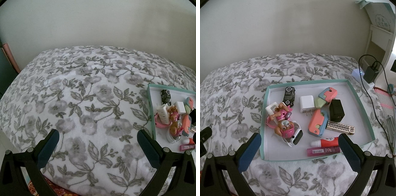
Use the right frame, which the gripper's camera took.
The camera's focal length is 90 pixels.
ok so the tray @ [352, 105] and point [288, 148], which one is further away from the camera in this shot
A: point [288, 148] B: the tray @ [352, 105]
B
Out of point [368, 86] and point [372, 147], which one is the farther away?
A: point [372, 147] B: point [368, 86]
B
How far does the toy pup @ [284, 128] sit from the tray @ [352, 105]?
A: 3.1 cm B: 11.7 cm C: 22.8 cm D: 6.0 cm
C
